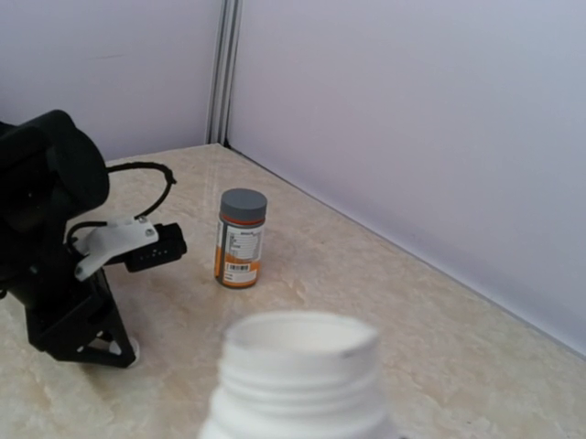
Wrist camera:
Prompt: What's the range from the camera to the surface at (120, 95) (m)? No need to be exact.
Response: Approx. 0.82 m.

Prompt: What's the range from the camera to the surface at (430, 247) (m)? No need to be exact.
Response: Approx. 0.70 m.

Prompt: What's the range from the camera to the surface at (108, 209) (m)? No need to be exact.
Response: Approx. 0.65 m.

